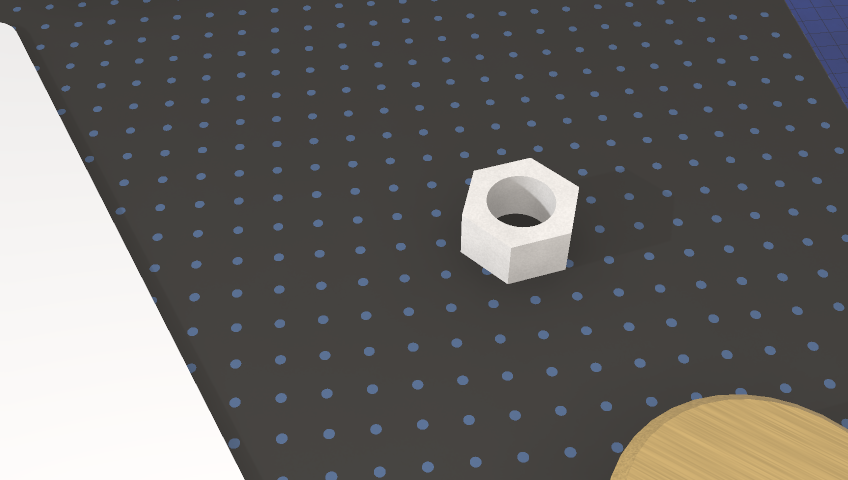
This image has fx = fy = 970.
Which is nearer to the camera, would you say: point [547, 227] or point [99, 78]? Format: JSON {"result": "point [547, 227]"}
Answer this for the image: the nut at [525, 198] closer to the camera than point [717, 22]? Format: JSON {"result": true}
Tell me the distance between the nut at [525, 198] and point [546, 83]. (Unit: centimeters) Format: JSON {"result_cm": 7.7}
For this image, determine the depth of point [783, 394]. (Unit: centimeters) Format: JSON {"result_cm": 31.7}
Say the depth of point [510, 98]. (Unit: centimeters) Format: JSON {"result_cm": 41.1}
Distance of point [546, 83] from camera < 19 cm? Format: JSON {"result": false}
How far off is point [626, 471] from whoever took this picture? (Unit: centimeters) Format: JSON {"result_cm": 26.2}
